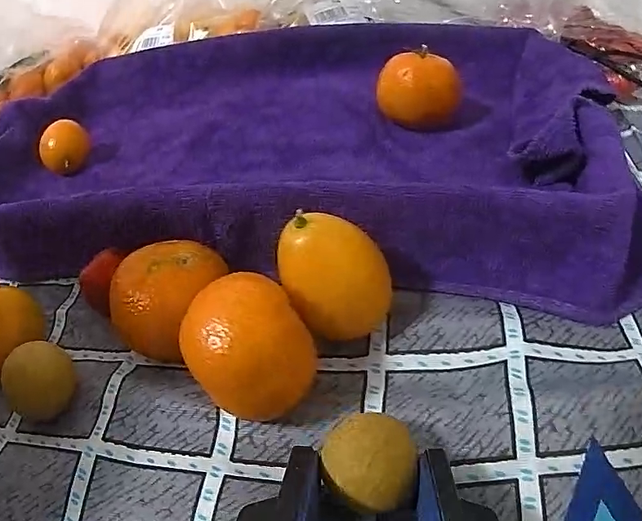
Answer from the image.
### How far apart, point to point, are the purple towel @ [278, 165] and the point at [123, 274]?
It's about 0.106m.

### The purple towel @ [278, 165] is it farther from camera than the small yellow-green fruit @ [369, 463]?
Yes.

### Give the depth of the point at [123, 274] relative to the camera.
About 0.154m.

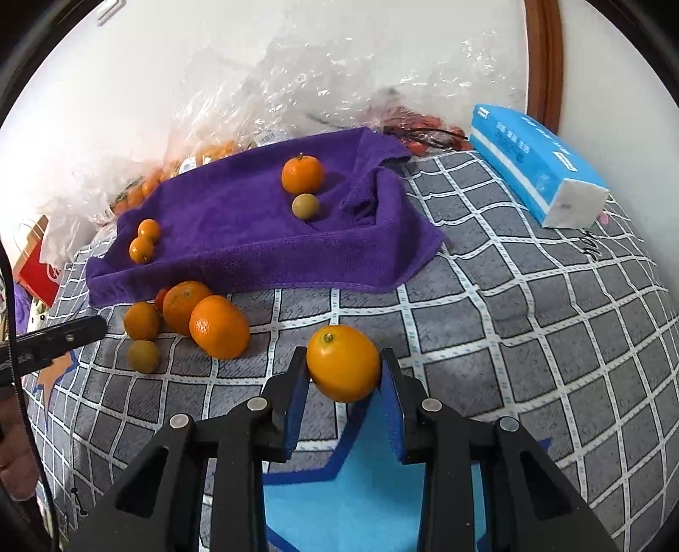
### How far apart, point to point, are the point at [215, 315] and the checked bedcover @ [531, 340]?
It's about 0.183m.

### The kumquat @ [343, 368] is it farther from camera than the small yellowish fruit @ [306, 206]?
No.

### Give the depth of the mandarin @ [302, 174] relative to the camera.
About 0.229m.

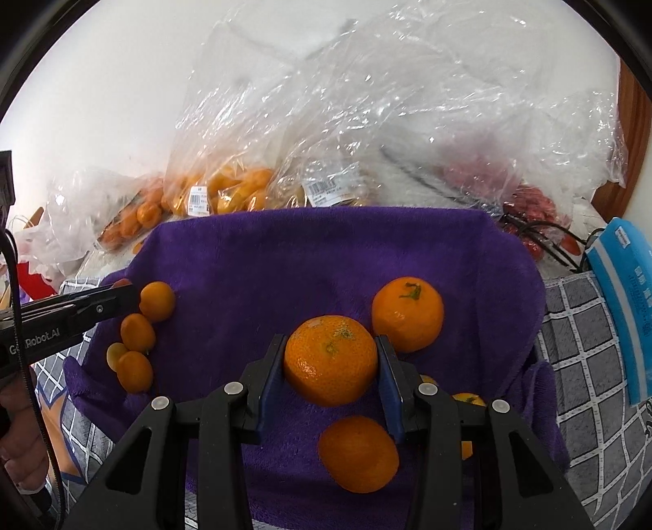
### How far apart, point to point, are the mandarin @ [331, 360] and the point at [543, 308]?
It's about 0.135m.

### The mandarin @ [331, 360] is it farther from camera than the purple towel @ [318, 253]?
No.

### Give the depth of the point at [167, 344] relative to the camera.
About 0.169m.

